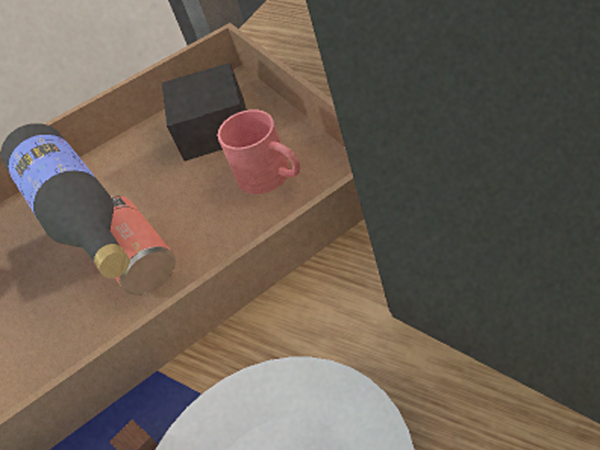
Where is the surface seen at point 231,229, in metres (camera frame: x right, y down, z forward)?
(-0.084, 0.004, 0.950)

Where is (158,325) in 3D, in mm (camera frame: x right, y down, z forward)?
(-143, 101, 810)

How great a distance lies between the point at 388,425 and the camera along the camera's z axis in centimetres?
72.1

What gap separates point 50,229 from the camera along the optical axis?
0.85 metres

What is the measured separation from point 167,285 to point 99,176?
24.1 cm

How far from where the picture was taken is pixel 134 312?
0.90m

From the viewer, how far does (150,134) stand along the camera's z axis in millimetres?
1108

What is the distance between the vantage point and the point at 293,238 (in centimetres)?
85.6

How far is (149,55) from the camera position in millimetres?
1601

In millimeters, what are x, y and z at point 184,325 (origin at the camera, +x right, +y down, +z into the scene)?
(-120, 104, 833)

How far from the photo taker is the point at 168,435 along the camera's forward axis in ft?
2.53

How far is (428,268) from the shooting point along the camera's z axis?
0.68 metres

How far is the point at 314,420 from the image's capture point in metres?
0.76
